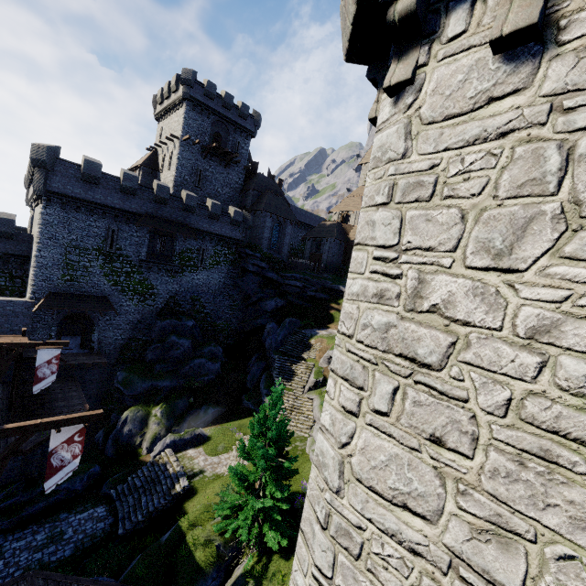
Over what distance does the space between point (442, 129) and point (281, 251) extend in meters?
40.2

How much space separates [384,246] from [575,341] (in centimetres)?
166

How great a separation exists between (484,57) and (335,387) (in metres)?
3.48

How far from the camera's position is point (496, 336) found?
2.29 m

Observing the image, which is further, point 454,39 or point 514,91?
point 454,39

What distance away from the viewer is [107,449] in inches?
923

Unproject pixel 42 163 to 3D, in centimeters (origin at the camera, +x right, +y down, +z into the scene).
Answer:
(-2001, -1035, 2341)

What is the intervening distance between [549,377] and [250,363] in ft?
111

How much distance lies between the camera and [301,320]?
126 ft

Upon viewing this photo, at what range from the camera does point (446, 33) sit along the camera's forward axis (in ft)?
9.16

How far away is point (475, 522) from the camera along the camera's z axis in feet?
7.48

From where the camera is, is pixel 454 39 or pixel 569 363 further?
pixel 454 39

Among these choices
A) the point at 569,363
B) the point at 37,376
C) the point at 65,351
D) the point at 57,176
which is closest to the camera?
the point at 569,363

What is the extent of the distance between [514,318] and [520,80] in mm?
1895

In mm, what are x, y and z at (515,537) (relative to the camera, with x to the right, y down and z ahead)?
(1597, 1762, 2107)

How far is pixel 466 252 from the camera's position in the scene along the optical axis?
2498mm

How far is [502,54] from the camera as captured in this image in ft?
8.01

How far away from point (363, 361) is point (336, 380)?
0.52m

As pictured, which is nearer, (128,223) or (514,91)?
(514,91)

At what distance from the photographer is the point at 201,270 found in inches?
1372

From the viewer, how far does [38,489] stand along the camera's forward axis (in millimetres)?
18188

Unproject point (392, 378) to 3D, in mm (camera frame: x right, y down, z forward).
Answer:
(971, 837, 2865)

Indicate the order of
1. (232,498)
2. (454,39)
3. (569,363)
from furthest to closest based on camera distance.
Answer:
(232,498), (454,39), (569,363)
